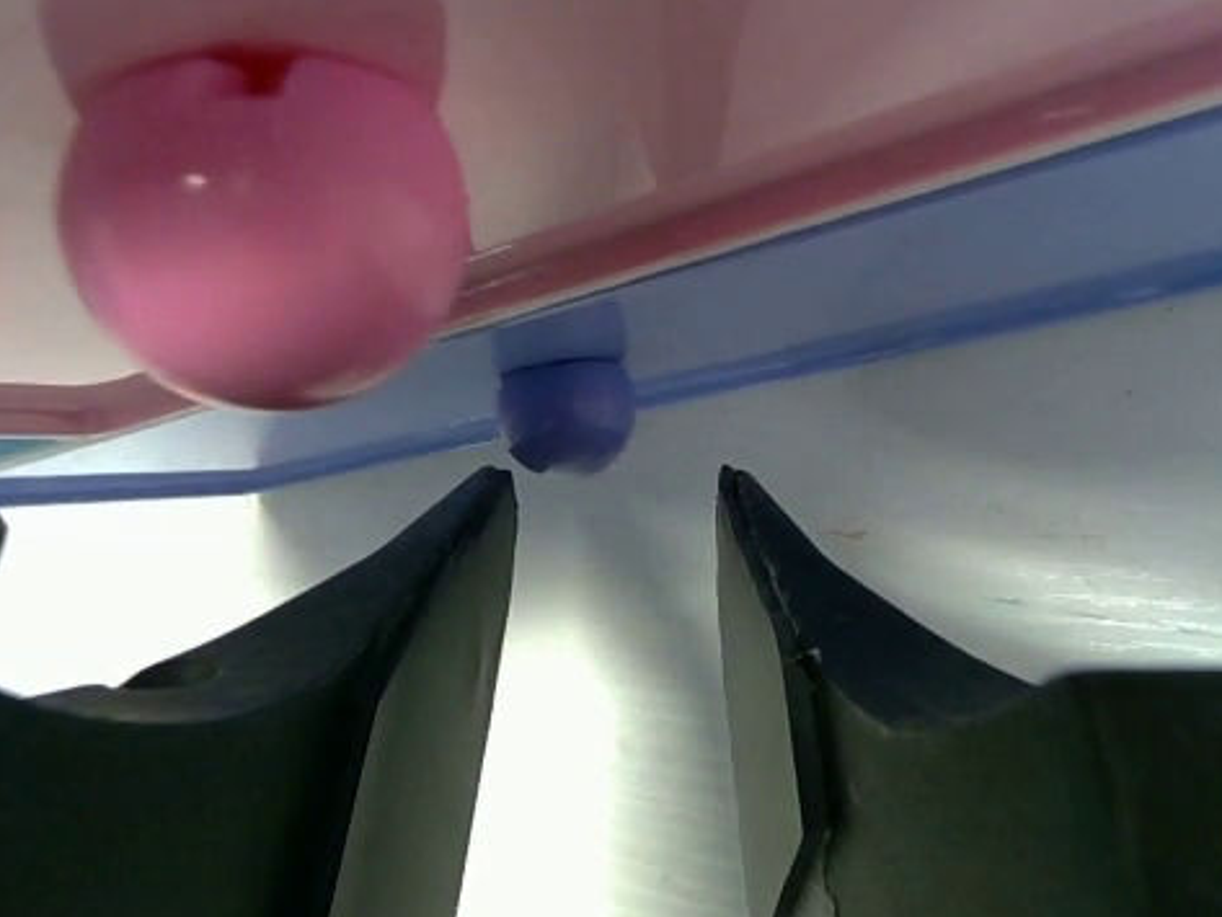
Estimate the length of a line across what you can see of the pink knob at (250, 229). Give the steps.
Physical size: about 3.0 cm
Opposite edges: (60, 229), (468, 229)
Apparent size = 468 - 60 = 408 px
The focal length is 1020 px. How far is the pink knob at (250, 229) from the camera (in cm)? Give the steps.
Distance = focal length * physical size / apparent size = 1020 * 3.0 / 408 = 7.5 cm
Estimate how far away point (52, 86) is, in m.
0.07
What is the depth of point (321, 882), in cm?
6.6
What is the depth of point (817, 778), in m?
0.07
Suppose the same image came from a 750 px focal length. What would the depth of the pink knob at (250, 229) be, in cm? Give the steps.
Distance = focal length * physical size / apparent size = 750 * 3.0 / 408 = 5.5 cm
